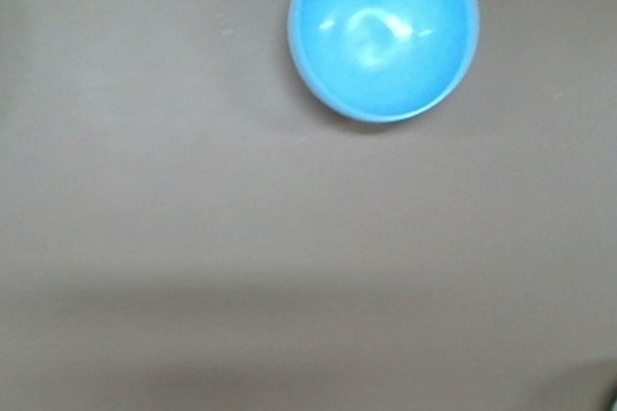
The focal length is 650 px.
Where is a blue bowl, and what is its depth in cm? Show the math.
Location: (382, 10)
Edges: (289, 24), (478, 24)
Span in pixels = 478 − 289 = 189 px
Physical span ≈ 13.9 cm
Distance = focal length × physical span / span in pixels = 650 × 13.9 / 189 = 47.8 cm
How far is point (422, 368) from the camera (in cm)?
54.6
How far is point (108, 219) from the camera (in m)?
0.508
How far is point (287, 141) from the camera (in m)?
0.513
